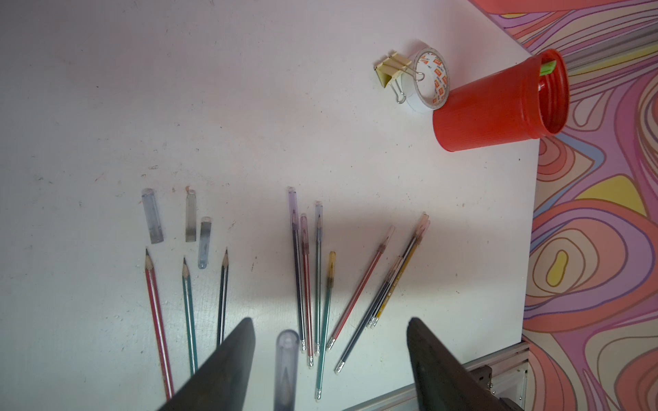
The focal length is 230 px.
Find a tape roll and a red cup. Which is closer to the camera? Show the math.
Tape roll: at (426, 93), depth: about 41.1 cm
Red cup: at (499, 109), depth: about 33.0 cm
Comparison: 33.0 < 41.1
Closer: red cup
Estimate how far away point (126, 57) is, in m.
0.22
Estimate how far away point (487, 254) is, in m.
0.53
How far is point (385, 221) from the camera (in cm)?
37.9
